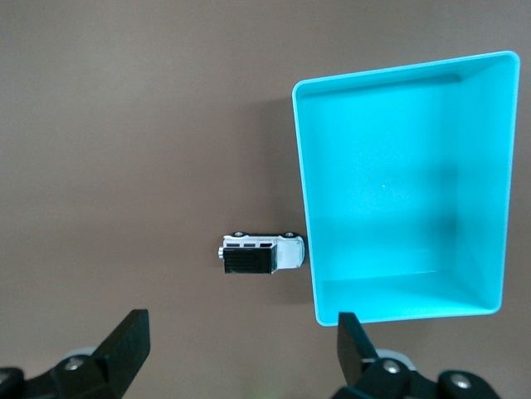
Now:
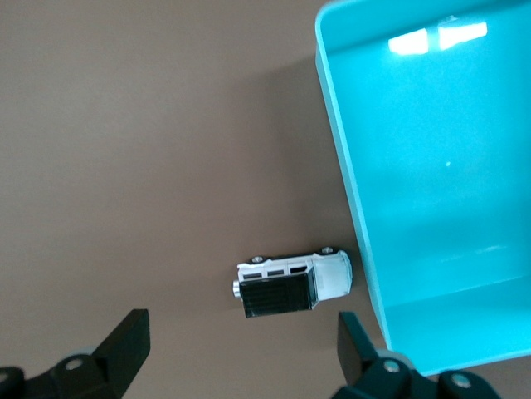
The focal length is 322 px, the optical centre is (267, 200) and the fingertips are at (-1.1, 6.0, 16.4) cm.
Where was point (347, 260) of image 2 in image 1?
[301, 243]
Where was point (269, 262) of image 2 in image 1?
[246, 237]
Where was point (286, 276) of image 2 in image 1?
[256, 248]
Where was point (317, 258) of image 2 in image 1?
[280, 239]
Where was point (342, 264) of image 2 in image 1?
[297, 246]
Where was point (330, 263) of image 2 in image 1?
[289, 243]
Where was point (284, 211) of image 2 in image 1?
[262, 202]
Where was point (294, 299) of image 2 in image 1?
[259, 265]
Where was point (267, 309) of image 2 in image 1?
[240, 269]
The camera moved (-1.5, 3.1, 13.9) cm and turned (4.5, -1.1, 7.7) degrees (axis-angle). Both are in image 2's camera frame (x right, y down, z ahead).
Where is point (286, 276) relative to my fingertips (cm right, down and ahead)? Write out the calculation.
Same point in image 1: (256, 248)
Lens distortion: small
Without the rotation = (256, 248) rotated by (-4.5, 1.1, -7.7) degrees = (270, 275)
Shift in x = 270 - 286 = -16 px
Pixels from centre = 270 - 267 = 3 px
Depth = (focal length * move right - pixels from centre * move ahead) / shift = (322 * (-1.5) - 3 * 13.9) / (-16) = (-483 - 41.7) / (-16) = -524.7 / (-16) = 32.8 cm
Right of the camera = (x - centre x) * depth / focal length = (286 - 267) * 32.8 / 322 = 1.9 cm
Down from the camera = (y - centre y) * depth / focal length = (276 - 200) * 32.8 / 322 = 7.7 cm
From the fingertips = (right, down, depth) - fingertips = (1.9, 7.7, 32.8) - (-1.1, 6.0, 16.4) = (3.0, 1.7, 16.4) cm
Is that point where the fingertips would close? no
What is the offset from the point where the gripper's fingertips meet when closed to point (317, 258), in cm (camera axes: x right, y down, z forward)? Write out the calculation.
Same point in image 1: (280, 239)
Lens distortion: small
Without the rotation = (280, 239) rotated by (-4.5, 1.1, -7.7) degrees = (293, 262)
Shift in x = 293 - 317 = -24 px
Pixels from centre = 293 - 267 = 26 px
Depth = (focal length * move right - pixels from centre * move ahead) / shift = (322 * (-1.5) - 26 * 13.9) / (-24) = (-483 - 361.4) / (-24) = -844.4 / (-24) = 35.2 cm
Right of the camera = (x - centre x) * depth / focal length = (317 - 267) * 35.2 / 322 = 5.5 cm
Down from the camera = (y - centre y) * depth / focal length = (258 - 200) * 35.2 / 322 = 6.3 cm
From the fingertips = (right, down, depth) - fingertips = (5.5, 6.3, 35.2) - (-1.1, 6.0, 16.4) = (6.6, 0.3, 18.8) cm
Is that point where the fingertips would close? no
